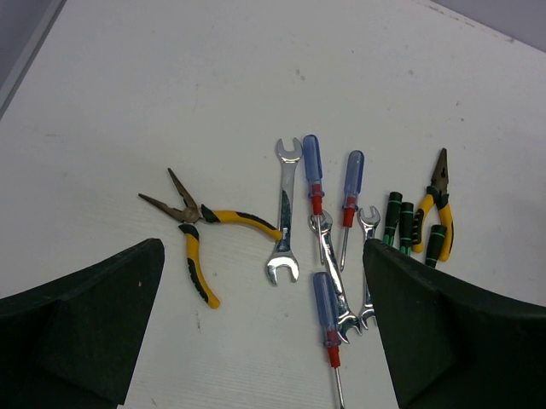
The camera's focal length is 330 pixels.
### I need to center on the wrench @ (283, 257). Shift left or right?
right

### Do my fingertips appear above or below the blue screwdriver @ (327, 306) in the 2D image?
above

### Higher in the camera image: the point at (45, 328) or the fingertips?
the fingertips

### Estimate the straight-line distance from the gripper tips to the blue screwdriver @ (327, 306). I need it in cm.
24.9 cm

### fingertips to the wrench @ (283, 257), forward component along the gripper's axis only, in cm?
11.7 cm

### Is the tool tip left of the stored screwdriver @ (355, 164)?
yep

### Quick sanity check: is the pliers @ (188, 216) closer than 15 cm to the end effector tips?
nope

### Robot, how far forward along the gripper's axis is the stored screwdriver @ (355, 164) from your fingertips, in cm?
23.5 cm

